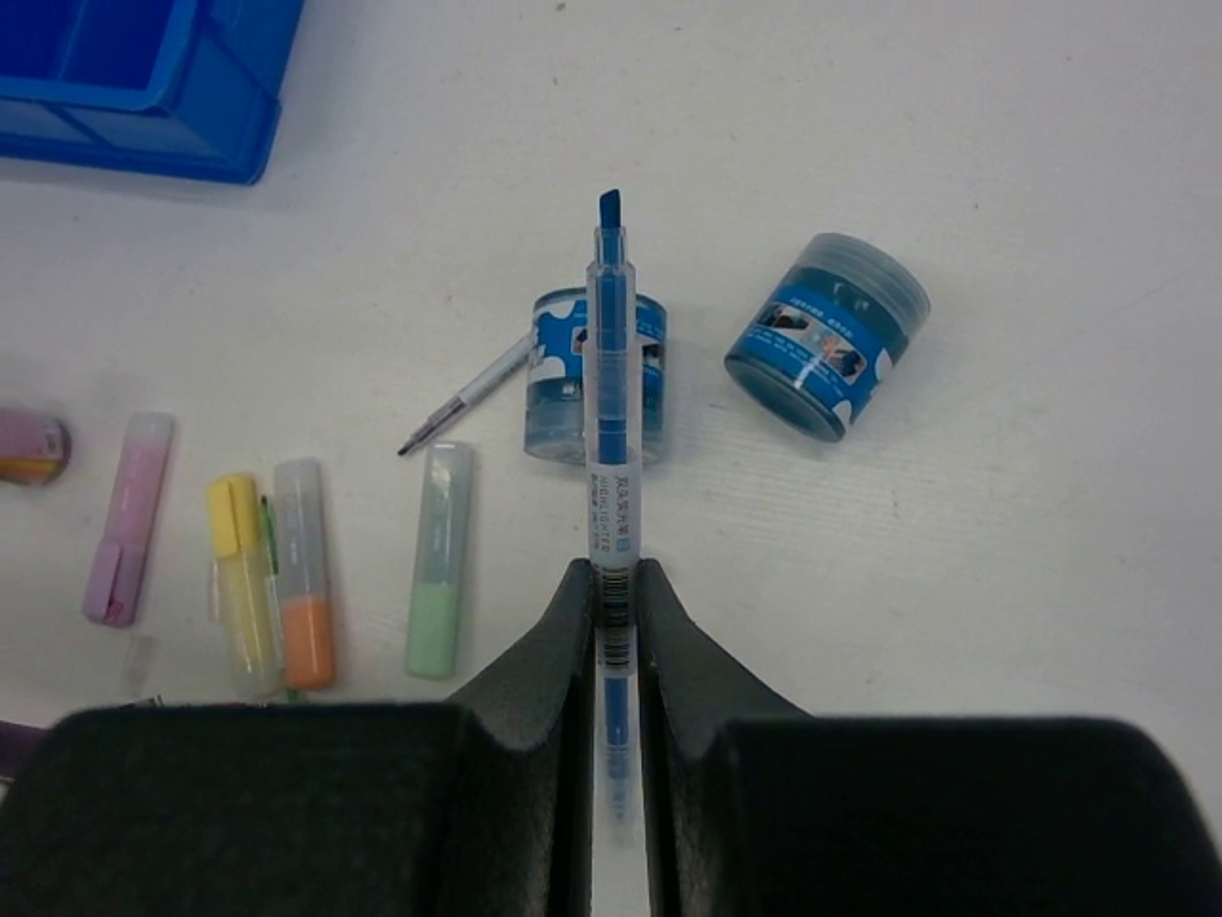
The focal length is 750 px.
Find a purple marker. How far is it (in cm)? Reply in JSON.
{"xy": [117, 574], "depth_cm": 40.3}
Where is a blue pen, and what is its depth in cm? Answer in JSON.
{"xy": [613, 354], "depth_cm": 12.3}
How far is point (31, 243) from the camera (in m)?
0.462
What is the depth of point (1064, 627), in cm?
33.5
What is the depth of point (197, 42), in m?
0.375
